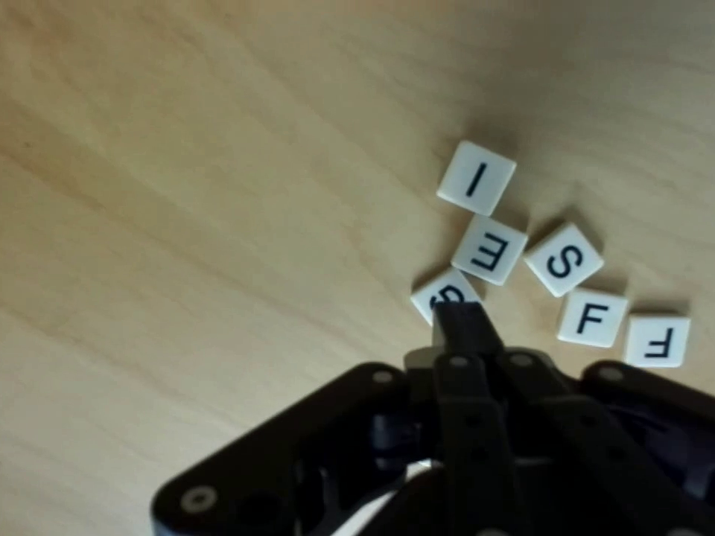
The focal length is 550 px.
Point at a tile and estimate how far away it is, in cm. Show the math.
Location: (491, 251)
Edges: (463, 237), (515, 263)
Size in pixels = sqrt((515 - 463)^2 + (263 - 237)^2) = 58 px
Real size ≈ 1.9 cm
Depth = focal length * real size / size in pixels = 550 * 1.9 / 58 = 18.0 cm
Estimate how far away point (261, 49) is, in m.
0.160
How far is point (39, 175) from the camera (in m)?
0.176
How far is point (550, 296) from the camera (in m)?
0.181
